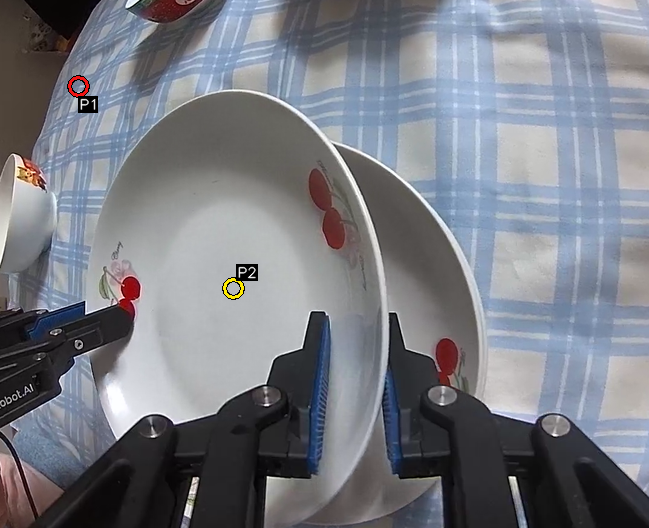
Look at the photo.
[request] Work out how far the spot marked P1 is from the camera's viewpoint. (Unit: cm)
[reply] Estimated at 35.1cm.
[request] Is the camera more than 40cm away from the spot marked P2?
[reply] no
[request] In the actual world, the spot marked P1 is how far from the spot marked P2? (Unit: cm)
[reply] That's roughly 39.6cm.
